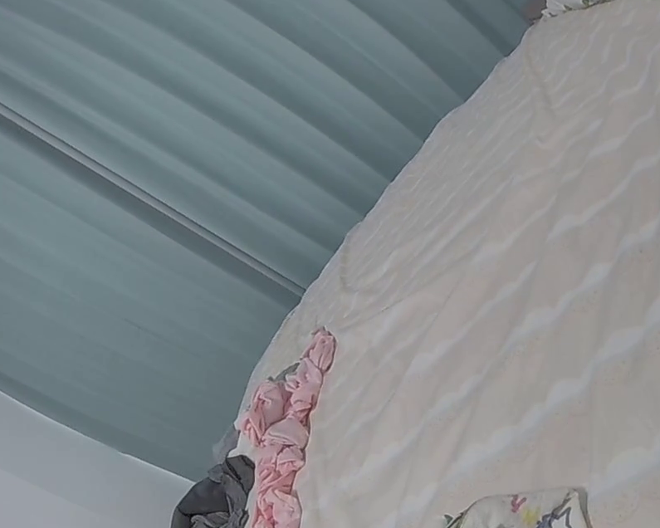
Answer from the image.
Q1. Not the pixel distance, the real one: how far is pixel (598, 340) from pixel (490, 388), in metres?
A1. 0.101 metres.

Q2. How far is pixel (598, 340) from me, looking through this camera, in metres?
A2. 0.238 metres.

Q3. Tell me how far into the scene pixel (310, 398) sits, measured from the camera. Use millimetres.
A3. 729 millimetres.

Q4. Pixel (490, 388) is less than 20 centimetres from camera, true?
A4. No.

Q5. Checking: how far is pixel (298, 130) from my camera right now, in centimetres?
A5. 161.7 centimetres.

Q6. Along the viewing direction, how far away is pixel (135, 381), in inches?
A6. 87.1 inches.

